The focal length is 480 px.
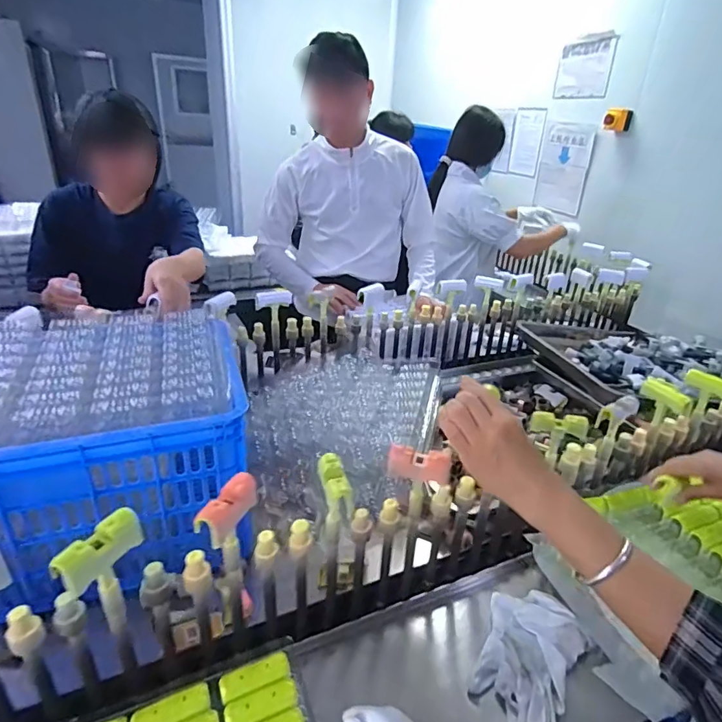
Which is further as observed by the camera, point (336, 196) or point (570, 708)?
point (336, 196)

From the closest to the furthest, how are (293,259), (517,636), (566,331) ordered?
(517,636) < (566,331) < (293,259)

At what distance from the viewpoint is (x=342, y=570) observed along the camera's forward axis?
72.5 centimetres

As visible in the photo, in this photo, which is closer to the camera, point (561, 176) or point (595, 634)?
point (595, 634)

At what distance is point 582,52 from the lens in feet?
6.840

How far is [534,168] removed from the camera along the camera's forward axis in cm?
244.5

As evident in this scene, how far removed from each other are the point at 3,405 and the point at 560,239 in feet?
6.188

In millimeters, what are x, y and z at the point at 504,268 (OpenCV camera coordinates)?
(617, -396, 1990)

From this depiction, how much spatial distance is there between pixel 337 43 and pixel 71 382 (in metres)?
1.102

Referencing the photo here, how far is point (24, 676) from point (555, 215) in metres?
2.075

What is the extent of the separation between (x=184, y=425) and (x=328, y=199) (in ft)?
3.323

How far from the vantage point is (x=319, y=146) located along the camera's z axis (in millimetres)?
1422

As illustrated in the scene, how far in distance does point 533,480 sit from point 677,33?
86.79 inches

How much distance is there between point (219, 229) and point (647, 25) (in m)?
1.887

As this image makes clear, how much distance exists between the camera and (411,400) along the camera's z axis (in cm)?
91.5

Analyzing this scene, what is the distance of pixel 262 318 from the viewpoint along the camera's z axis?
3.643 ft

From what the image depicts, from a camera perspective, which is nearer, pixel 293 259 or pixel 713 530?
pixel 713 530

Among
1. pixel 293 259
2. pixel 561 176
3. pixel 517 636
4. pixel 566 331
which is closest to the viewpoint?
pixel 517 636

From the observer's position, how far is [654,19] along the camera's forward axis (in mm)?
1777

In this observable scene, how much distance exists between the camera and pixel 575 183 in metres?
2.202

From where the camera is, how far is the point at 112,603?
50.1 cm

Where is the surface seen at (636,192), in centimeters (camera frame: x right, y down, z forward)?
(128.8, -78.5, 213.4)

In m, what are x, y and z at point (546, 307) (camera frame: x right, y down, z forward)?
(0.569, -0.165, 1.418)
